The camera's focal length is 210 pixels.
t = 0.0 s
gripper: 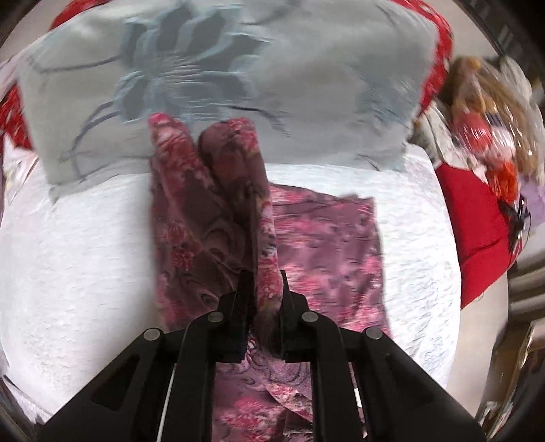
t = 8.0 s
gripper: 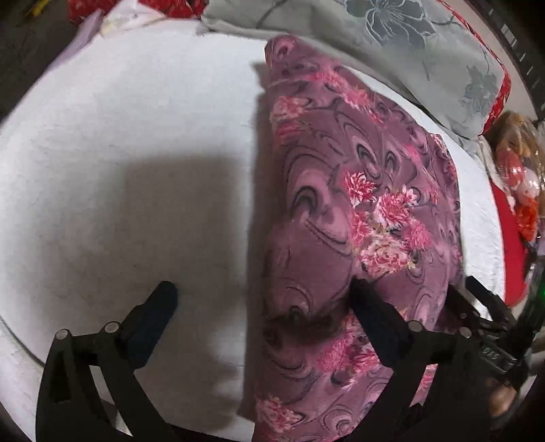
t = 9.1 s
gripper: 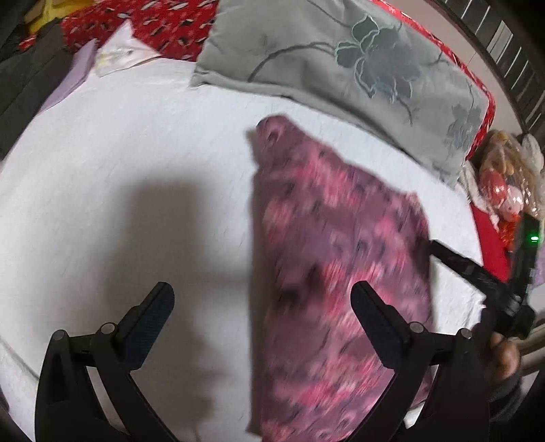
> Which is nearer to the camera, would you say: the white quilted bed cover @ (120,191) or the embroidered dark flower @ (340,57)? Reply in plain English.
the white quilted bed cover
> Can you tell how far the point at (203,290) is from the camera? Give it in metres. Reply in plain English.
Roughly 0.163 metres from the viewpoint.
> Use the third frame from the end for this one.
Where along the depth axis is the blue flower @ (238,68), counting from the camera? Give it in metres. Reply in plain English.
It's 0.174 metres away.
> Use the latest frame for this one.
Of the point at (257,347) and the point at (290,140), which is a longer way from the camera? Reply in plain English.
The point at (290,140), it's more distant.
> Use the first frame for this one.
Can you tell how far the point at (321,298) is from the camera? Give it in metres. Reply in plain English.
Roughly 0.208 metres from the viewpoint.
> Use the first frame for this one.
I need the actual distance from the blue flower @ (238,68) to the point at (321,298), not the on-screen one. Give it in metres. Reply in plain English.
Approximately 0.259 metres.
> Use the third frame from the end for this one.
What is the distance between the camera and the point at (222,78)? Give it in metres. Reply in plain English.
Looks like 0.179 metres.
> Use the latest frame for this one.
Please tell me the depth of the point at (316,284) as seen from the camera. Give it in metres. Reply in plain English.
It's roughly 0.141 metres from the lens.
